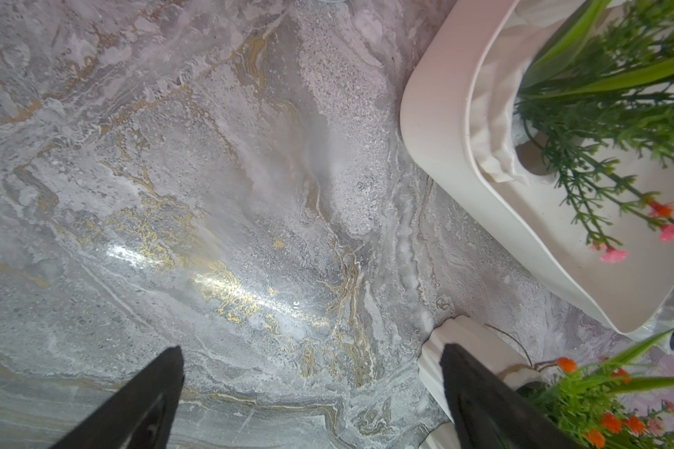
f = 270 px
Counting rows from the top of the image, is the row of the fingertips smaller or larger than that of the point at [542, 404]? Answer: smaller
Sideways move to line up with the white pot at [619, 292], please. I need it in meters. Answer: 0.344 to the right
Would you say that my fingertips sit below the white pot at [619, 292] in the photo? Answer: yes
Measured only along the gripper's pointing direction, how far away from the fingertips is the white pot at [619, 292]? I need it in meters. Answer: 0.164
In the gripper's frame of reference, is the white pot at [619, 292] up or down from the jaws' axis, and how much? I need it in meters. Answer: 0.128 down
